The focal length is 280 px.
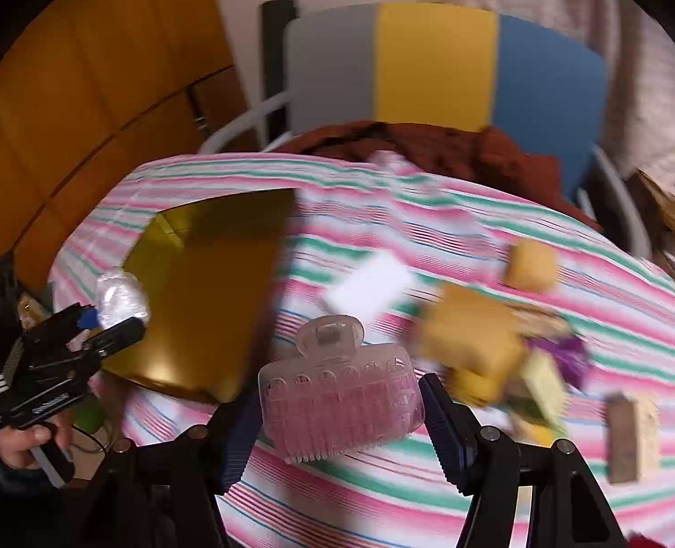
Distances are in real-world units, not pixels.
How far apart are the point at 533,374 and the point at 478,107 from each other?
0.818 m

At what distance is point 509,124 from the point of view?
640 millimetres

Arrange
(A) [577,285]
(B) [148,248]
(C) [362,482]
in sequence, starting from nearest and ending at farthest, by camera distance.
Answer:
(C) [362,482] < (A) [577,285] < (B) [148,248]

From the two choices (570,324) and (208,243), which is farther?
(208,243)

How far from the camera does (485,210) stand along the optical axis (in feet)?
1.190

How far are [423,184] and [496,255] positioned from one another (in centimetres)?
15.6

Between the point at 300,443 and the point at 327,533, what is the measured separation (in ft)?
0.564

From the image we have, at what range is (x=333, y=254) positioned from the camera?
339mm

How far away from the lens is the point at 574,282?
27.5 centimetres

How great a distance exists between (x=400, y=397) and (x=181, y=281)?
0.371 meters

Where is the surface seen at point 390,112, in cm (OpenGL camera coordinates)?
(17.4, 55.1, -81.6)

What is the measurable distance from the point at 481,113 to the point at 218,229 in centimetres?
79.6

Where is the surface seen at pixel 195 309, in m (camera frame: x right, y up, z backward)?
(-0.185, -0.042, -0.328)

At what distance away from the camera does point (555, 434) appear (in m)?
0.167

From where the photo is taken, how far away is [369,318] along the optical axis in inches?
11.09

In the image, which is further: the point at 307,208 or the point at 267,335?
the point at 307,208

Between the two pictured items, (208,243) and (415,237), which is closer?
(415,237)

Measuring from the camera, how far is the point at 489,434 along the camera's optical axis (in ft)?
0.211

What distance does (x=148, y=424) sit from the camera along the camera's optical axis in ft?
0.782

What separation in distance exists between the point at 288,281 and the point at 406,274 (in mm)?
137

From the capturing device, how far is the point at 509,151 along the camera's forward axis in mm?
539

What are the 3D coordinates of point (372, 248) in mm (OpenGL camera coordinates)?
(41, 31, -331)

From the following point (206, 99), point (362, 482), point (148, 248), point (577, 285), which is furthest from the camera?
point (206, 99)
